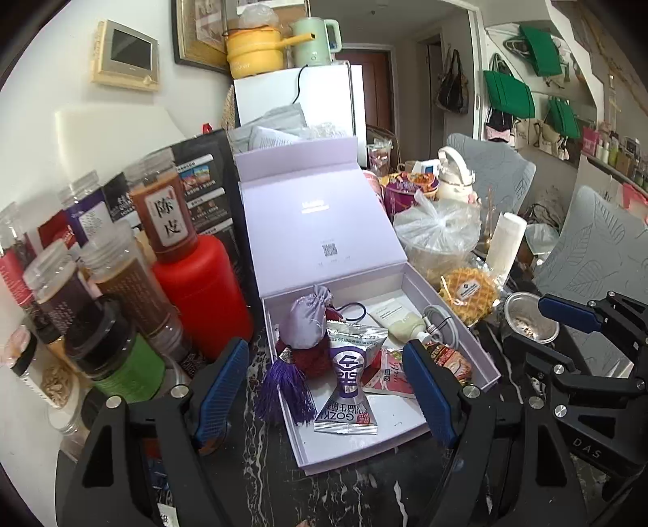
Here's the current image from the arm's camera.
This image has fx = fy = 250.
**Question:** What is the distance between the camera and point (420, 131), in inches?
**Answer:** Roughly 105.4 in.

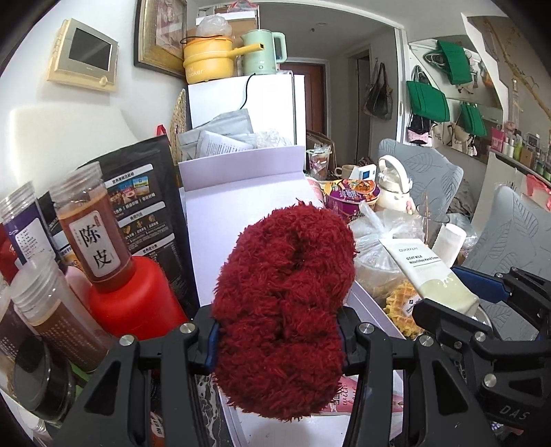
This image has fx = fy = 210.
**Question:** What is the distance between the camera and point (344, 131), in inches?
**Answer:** Roughly 115.5 in.

